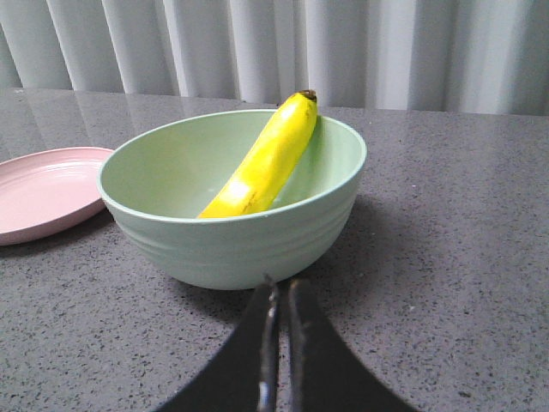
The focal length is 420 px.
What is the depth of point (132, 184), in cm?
34.1
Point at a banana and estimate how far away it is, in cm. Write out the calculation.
Position in the image: (254, 184)
Edge pixels: (250, 149), (288, 177)
Size in the image = √((288 - 250)² + (177 - 149)²) = 47 px
Real size ≈ 4.0 cm
Depth = focal length × real size / size in the image = 420 × 4.0 / 47 = 35.7 cm
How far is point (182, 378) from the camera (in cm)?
25.4
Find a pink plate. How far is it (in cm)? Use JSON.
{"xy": [48, 188], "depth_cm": 49.6}
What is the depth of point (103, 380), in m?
0.26
